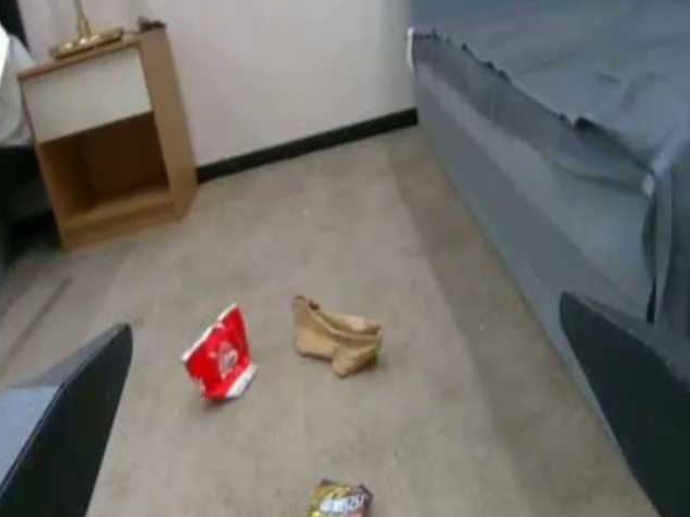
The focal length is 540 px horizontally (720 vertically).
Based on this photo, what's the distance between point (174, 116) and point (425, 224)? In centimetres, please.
94.6
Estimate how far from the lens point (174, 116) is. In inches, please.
69.4
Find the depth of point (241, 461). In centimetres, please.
76.5
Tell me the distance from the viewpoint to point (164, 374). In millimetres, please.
990
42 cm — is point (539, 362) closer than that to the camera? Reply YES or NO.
NO
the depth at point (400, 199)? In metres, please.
1.433
